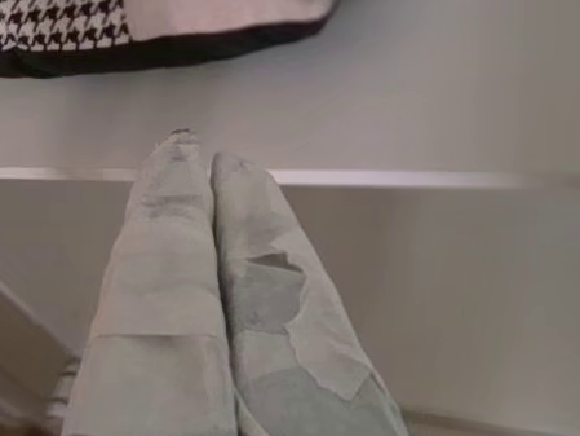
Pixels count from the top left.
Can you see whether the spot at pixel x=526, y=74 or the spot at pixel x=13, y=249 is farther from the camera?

The spot at pixel x=13, y=249.

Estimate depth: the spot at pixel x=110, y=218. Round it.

114 cm.

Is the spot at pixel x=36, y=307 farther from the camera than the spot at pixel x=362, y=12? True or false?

True.

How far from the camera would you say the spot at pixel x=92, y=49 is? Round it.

67 cm.

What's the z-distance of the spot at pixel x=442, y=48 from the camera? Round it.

63 cm.

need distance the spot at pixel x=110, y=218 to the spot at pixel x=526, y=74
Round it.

69 cm.

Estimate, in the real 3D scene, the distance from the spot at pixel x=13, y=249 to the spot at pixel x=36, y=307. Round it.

9 cm.

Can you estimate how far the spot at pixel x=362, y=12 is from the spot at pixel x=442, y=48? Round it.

8 cm.

